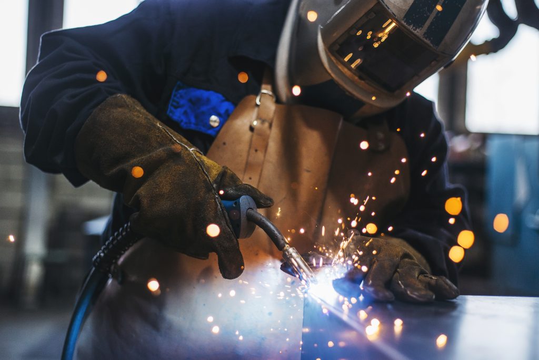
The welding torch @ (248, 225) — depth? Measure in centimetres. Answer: 98.3 cm
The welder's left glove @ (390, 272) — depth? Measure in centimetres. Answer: 103.4 cm
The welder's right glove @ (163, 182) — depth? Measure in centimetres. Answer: 97.1 cm
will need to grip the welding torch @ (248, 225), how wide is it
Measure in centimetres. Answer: 4.5 cm
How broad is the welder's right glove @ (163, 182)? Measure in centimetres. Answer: 13.5 cm
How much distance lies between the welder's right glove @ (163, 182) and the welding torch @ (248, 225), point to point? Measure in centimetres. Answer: 13.1 cm
